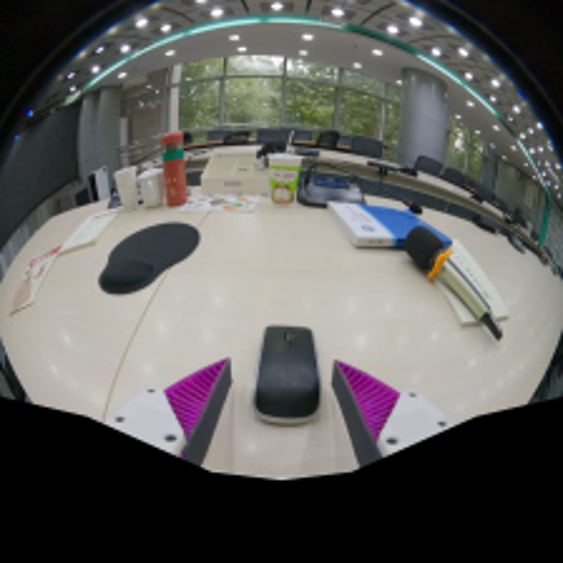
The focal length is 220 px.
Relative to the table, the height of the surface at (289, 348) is 2.4cm.
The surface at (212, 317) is 0.0cm above the table.
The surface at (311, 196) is 2.3cm above the table.
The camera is 20.7cm above the table.
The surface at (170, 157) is 15.0cm above the table.
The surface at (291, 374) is 3.0cm above the table.
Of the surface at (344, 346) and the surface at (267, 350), the surface at (344, 346) is lower.
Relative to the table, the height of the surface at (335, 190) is 4.1cm.
